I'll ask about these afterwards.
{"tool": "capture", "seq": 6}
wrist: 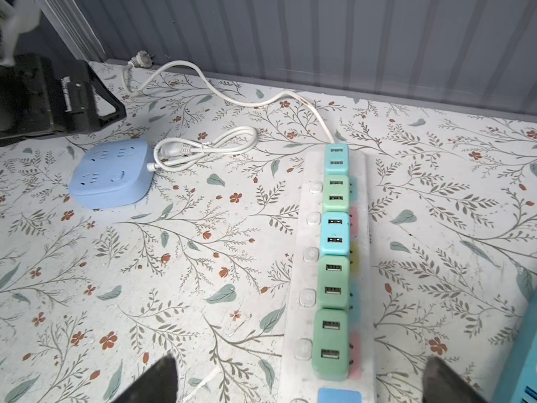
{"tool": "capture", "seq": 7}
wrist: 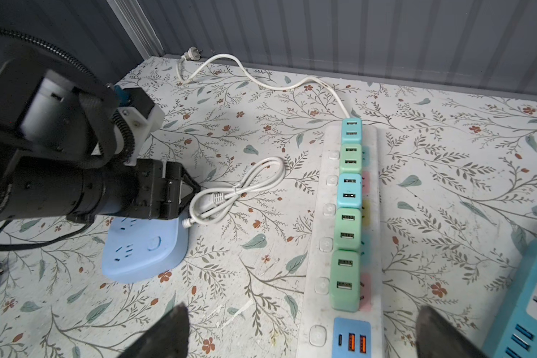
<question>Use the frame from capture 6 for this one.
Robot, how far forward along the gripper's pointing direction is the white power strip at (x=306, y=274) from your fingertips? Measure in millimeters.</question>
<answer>153 mm.</answer>
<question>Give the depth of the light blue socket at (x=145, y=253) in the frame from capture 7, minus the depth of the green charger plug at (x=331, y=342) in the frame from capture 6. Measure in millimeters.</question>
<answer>108 mm.</answer>
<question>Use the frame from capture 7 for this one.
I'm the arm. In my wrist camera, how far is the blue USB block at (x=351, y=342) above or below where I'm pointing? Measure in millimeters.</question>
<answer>136 mm down.</answer>
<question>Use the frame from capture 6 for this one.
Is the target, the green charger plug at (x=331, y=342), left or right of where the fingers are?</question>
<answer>Right.</answer>
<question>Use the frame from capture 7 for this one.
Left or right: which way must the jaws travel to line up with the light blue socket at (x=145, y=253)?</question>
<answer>Left.</answer>
